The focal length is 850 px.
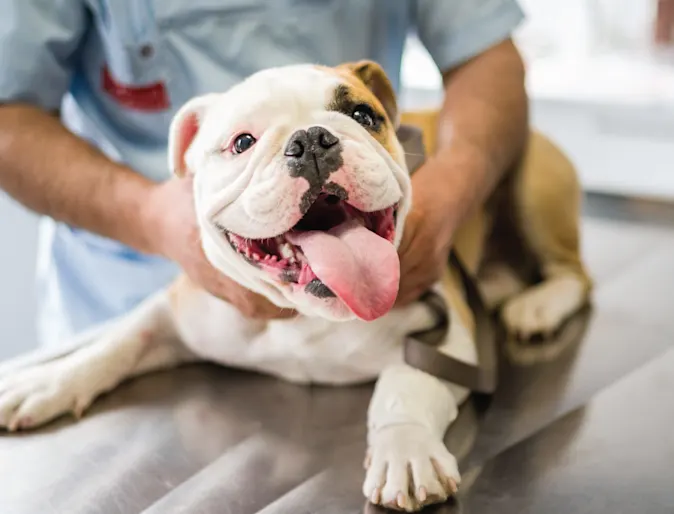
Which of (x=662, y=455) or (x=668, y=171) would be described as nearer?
(x=662, y=455)

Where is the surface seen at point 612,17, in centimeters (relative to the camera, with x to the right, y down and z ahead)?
(72, -62, 221)

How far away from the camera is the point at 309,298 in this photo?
0.85 metres

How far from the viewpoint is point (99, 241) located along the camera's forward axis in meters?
1.46

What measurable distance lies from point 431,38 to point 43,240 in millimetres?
966

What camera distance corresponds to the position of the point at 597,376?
1140 mm

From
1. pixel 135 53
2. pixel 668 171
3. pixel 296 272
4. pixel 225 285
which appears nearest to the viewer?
pixel 296 272

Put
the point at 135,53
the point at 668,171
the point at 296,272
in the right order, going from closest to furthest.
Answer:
the point at 296,272, the point at 135,53, the point at 668,171

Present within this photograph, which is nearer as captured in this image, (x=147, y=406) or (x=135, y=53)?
(x=147, y=406)

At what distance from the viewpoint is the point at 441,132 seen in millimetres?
1312

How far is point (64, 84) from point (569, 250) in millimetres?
900

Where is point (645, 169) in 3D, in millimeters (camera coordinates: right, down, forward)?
(792, -225, 2188)

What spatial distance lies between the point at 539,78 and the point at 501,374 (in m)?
1.38

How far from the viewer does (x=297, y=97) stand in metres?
0.93

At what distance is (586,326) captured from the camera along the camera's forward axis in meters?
1.32

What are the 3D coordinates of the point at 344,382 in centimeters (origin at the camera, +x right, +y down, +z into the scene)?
(1, 17, 114)

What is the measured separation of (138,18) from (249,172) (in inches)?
20.9

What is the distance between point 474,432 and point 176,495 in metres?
0.35

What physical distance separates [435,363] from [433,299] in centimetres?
12

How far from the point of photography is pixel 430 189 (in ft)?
3.75

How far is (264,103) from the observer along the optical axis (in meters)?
0.93

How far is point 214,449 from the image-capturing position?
100cm
